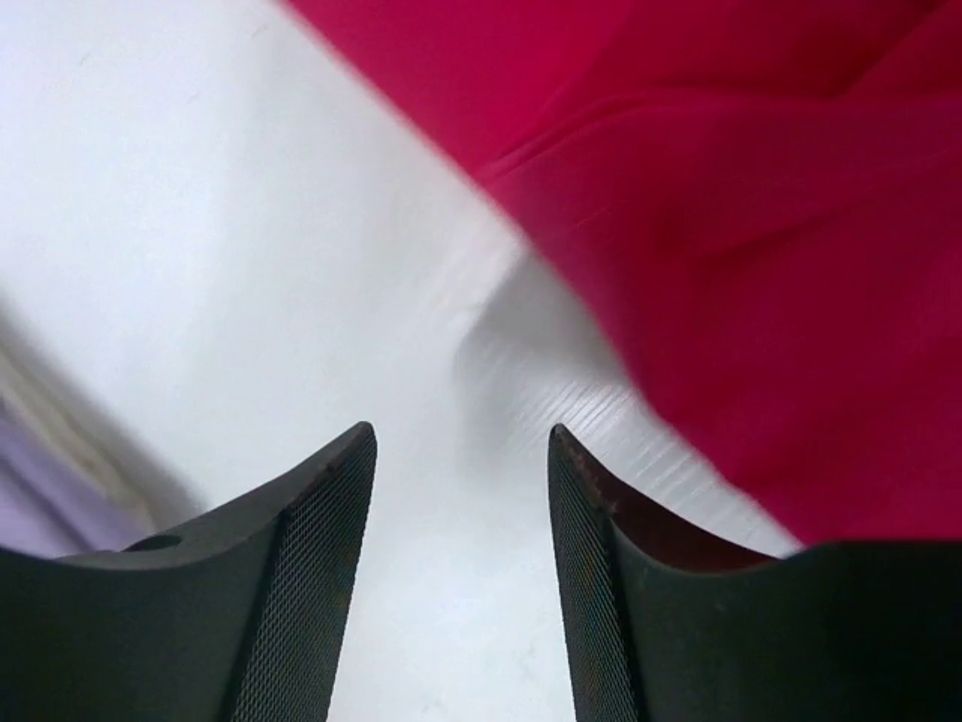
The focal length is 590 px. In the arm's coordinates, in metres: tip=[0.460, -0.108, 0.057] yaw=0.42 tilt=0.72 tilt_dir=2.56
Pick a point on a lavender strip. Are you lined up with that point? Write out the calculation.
Lavender strip: pixel (30, 482)
Going straight down, the gripper lands at: (514, 388)
Error right in the image ≈ -0.205 m
Error up in the image ≈ -0.061 m
Image right, in the arm's axes = (cos(yaw), sin(yaw)) = (cos(0.42), sin(0.42)) = (0.913, 0.408)
Image up, in the arm's axes = (-sin(yaw), cos(yaw)) = (-0.408, 0.913)
Move = error right · image right + error up · image up = -0.205 · (0.913, 0.408) + (-0.061) · (-0.408, 0.913) = (-0.162, -0.139) m
Goal = tip + move = (0.460, -0.108) + (-0.162, -0.139) = (0.298, -0.247) m
Length of the move = √((-0.162)² + (-0.139)²) = 0.213 m
Lined up (within 0.02 m)? 0.213 ≥ 0.02, so no
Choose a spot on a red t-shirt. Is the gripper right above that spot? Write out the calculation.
Red t-shirt: pixel (752, 196)
Going straight down, the gripper lands at: (514, 388)
Error right in the image ≈ 0.061 m
Error up in the image ≈ 0.057 m
Image right, in the arm's axes = (cos(yaw), sin(yaw)) = (cos(0.42), sin(0.42)) = (0.913, 0.408)
Image up, in the arm's axes = (-sin(yaw), cos(yaw)) = (-0.408, 0.913)
Move = error right · image right + error up · image up = 0.061 · (0.913, 0.408) + 0.057 · (-0.408, 0.913) = (0.032, 0.077) m
Goal = tip + move = (0.460, -0.108) + (0.032, 0.077) = (0.492, -0.031) m
Length of the move = √(0.032² + 0.077²) = 0.083 m
Lined up (within 0.02 m)? 0.083 ≥ 0.02, so no
